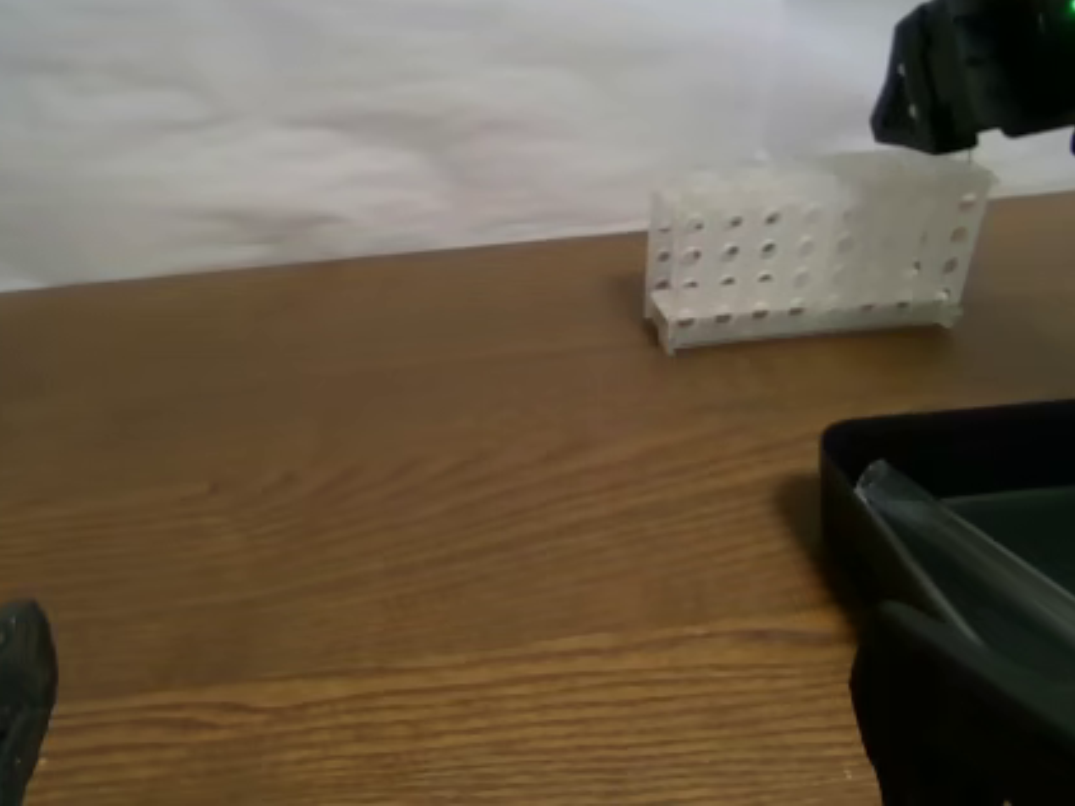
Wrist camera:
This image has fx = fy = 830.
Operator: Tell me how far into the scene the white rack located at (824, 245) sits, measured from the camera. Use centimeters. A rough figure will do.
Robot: 46
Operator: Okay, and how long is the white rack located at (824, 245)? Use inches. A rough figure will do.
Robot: 7
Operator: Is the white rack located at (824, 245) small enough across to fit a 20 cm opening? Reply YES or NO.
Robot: YES.
